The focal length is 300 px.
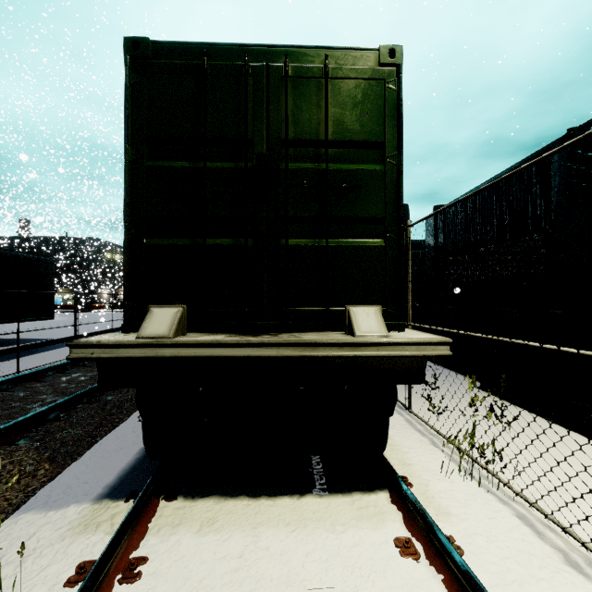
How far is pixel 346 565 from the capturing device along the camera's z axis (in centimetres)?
192

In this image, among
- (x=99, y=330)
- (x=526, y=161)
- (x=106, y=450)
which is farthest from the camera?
(x=99, y=330)

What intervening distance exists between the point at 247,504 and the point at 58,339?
15478 millimetres

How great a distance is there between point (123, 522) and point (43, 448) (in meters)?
2.41

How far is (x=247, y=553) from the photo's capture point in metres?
2.01

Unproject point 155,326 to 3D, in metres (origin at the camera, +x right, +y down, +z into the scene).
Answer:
(-1.11, 0.24, 2.34)

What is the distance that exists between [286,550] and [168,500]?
110 centimetres

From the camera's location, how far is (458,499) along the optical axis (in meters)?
2.56

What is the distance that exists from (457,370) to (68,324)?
25332 mm

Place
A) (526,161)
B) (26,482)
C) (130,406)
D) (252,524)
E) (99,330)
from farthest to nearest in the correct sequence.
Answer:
(99,330)
(526,161)
(130,406)
(26,482)
(252,524)

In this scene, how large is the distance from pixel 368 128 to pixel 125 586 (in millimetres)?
3856

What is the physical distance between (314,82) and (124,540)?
12.8 ft

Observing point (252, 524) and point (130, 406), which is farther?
point (130, 406)

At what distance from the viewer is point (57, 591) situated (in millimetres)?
1724

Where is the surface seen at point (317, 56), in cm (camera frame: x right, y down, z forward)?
(20, -223, 277)

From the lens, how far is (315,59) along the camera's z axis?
276 centimetres

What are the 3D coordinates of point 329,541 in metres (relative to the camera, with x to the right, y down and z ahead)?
(0.24, 1.74, 2.09)

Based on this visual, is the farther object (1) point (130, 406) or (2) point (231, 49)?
(1) point (130, 406)

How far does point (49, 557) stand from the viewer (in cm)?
198

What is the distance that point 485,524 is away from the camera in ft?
7.48

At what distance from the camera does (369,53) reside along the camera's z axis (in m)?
2.79

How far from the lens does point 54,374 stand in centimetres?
702

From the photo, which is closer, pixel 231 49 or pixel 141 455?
pixel 231 49
